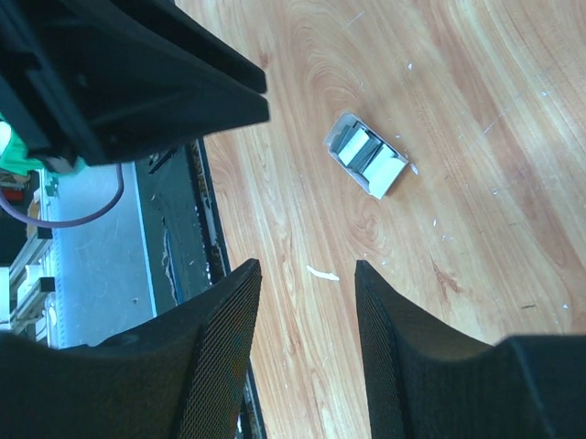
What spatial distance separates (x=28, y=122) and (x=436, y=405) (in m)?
0.176

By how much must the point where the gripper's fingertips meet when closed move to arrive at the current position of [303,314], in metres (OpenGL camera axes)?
(0.003, -0.057, -0.166)

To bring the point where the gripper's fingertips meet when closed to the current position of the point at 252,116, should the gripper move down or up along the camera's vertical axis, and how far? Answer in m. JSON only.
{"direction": "up", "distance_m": 0.070}

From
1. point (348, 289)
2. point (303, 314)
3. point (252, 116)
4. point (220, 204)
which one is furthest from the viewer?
point (220, 204)

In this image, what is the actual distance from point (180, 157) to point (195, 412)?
16.91 inches

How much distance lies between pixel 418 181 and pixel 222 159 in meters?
0.226

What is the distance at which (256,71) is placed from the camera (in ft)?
0.680

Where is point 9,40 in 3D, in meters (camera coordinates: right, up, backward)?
(-0.100, 0.063, -0.146)

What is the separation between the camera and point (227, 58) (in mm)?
199

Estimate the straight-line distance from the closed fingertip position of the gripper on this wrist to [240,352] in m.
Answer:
0.048

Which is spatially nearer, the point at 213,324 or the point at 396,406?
the point at 396,406

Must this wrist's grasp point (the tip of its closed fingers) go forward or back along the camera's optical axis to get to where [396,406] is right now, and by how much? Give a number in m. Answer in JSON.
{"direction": "back", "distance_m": 0.088}

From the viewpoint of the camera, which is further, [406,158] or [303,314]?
[303,314]

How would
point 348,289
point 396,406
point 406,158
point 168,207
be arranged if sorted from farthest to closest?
1. point 168,207
2. point 348,289
3. point 406,158
4. point 396,406

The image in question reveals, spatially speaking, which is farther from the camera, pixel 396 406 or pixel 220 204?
pixel 220 204

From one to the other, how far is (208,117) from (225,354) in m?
0.129

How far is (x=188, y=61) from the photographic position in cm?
16.9

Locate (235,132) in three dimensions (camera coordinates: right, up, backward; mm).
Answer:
(-57, 88, -399)

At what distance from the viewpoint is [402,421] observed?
6.1 cm

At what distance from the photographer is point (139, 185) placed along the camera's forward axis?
54.1 cm

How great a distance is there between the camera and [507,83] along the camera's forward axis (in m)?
0.212

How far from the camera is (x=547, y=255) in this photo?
0.632ft

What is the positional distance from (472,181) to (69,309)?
28.65 inches

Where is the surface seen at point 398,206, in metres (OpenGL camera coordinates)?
(0.071, 0.009, -0.259)

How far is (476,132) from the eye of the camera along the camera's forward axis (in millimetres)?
223

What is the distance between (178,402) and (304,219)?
0.259 meters

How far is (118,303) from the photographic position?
0.568 m
